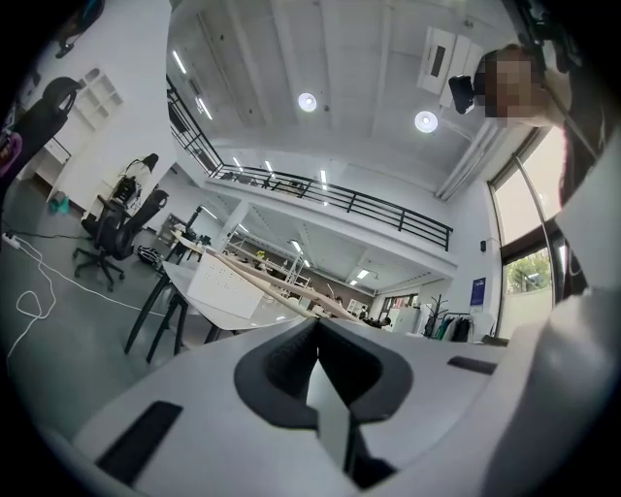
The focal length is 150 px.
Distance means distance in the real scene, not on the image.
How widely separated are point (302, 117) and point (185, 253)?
5194 millimetres

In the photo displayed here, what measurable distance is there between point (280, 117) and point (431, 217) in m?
5.825

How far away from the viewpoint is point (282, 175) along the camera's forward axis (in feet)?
13.541

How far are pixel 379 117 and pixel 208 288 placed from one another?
16.994ft

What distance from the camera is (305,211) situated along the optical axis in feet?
10.914

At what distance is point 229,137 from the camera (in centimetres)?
489.1

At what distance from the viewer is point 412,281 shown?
403.9 centimetres

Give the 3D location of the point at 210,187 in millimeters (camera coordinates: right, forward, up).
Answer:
(-3412, 4136, 2013)

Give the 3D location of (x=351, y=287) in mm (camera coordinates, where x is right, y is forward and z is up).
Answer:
(1668, 5931, -1685)

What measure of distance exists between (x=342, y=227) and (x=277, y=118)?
15.470ft

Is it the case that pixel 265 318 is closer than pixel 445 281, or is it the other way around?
pixel 265 318

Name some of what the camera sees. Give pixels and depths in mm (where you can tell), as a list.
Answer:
- container [229,286]: 565 mm
- hanger [305,292]

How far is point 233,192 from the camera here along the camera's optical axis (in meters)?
3.859

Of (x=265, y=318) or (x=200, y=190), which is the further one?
(x=200, y=190)

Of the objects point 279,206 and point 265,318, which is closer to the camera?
point 265,318

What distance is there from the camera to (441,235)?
2.933 metres

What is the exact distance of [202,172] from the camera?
12.979ft

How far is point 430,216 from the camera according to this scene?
3350mm
